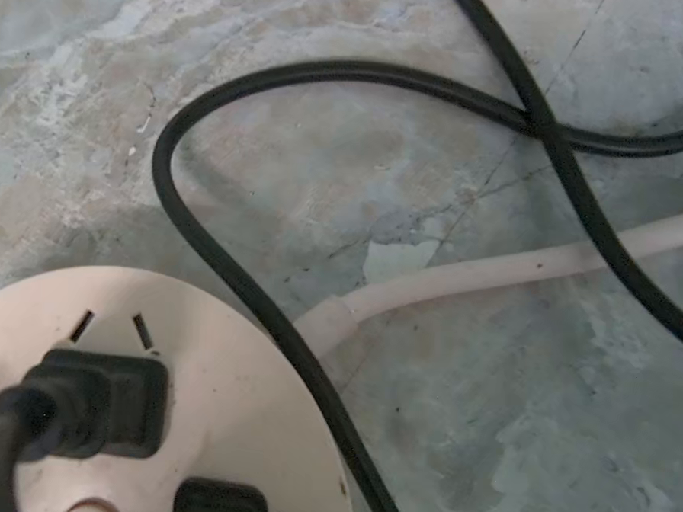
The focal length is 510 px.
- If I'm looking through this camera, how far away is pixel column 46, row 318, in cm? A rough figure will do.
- 10 cm, roughly.
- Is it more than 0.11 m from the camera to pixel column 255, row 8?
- Yes.
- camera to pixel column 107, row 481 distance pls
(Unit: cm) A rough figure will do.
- Depth: 9 cm.
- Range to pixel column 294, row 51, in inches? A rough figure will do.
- I'd say 6 in.
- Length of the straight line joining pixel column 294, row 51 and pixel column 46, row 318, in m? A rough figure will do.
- Roughly 0.10 m.
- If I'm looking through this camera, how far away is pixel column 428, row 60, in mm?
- 156 mm or so.
